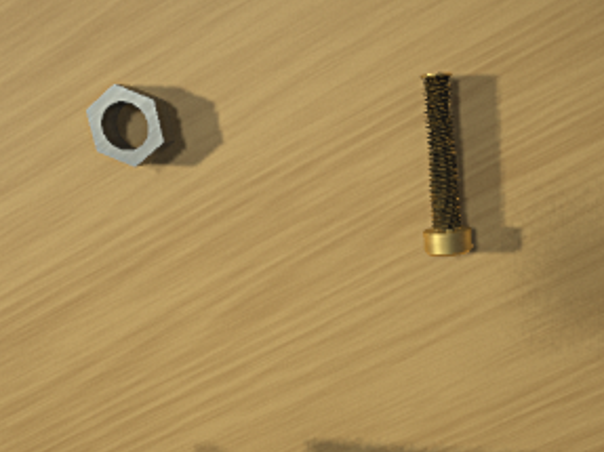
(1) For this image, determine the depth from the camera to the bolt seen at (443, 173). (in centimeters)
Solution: 12.5 cm.
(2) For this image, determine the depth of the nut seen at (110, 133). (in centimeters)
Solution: 13.7 cm.
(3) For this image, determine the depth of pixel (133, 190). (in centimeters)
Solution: 14.3 cm.
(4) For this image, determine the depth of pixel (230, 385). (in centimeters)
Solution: 14.6 cm.
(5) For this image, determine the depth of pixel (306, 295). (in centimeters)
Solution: 14.0 cm.
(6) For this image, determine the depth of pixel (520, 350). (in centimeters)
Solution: 13.4 cm.
